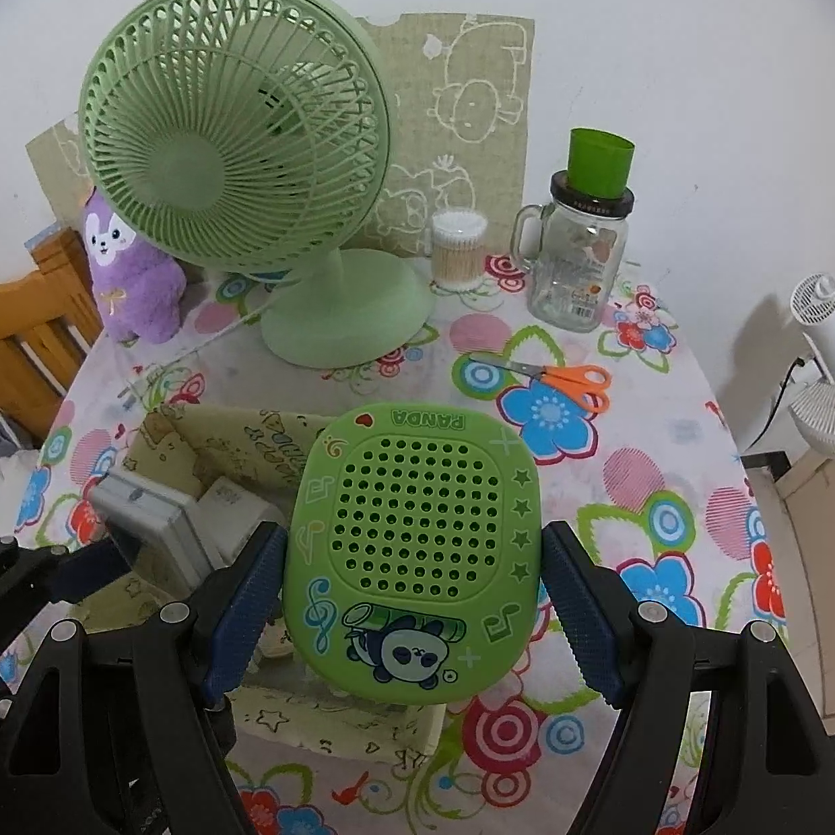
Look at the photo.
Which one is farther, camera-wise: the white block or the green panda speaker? the white block
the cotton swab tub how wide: 5.3 cm
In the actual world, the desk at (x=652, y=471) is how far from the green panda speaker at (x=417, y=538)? 25.4 cm
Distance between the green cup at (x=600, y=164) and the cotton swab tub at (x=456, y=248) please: 16.4 cm
